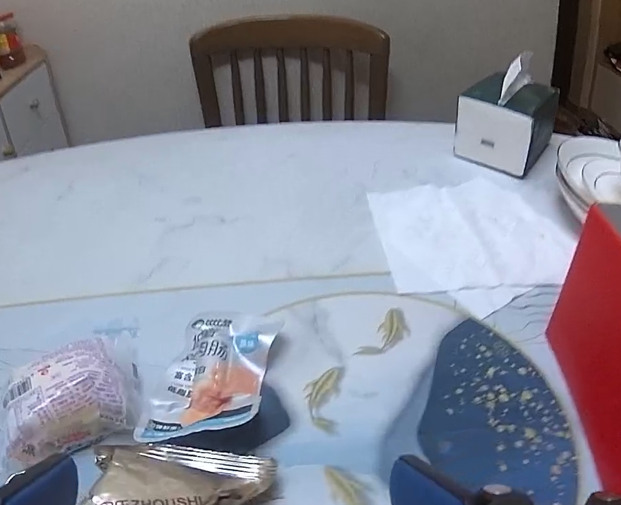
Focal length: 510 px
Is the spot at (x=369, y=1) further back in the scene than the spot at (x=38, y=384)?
Yes.
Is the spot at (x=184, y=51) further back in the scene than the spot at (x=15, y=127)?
Yes.
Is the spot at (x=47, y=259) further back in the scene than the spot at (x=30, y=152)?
No.
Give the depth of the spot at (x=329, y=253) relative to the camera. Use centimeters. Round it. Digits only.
41
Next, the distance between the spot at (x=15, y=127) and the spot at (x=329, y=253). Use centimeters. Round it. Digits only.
83
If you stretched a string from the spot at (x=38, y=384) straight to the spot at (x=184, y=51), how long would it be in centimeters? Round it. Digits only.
106
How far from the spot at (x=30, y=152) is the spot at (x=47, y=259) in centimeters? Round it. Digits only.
71
